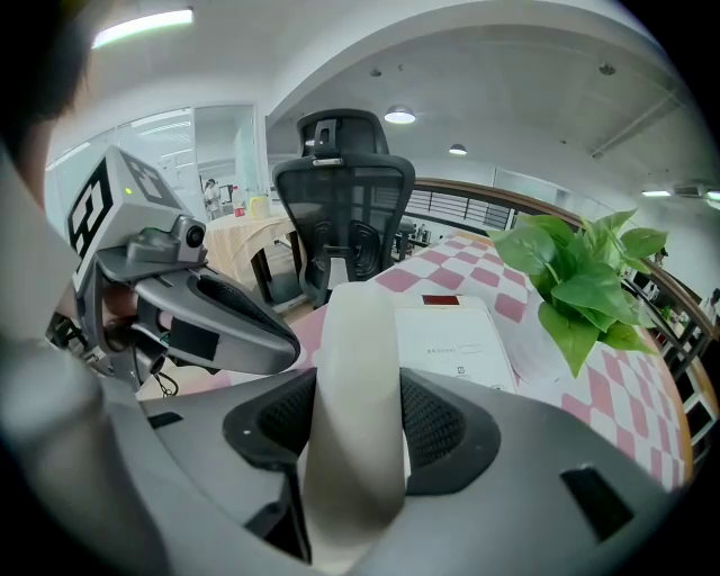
Relative to the camera, is the handset @ column 361, row 370 nearer than pixel column 484, row 325? Yes or no?
Answer: yes
Relative to the camera, is pixel column 422, row 198 nearer than pixel column 421, row 146? Yes or no?
Answer: no
Relative to the camera, is pixel column 449, row 343 nearer than pixel column 370, row 249? Yes or no?
Answer: yes
Relative to the camera, is pixel column 359, row 340 nearer than pixel column 468, row 309? Yes or no?
Answer: yes
Tell me how far it is between the handset @ column 361, row 370 and pixel column 421, row 146.
Answer: It comes to 5719 millimetres.
